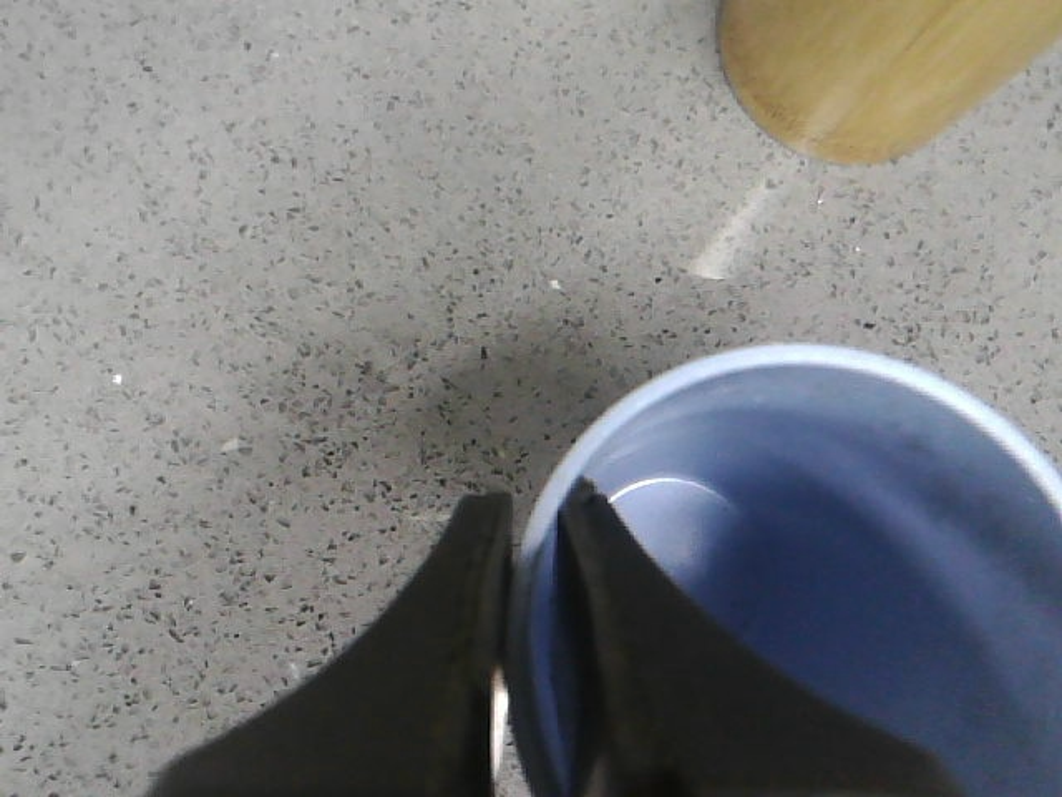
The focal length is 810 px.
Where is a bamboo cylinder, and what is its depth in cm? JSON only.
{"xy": [853, 82], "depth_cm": 20.2}
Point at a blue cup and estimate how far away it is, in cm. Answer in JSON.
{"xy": [835, 498], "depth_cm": 15.8}
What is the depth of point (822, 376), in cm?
12.7
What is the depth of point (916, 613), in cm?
14.4
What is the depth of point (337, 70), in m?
0.241
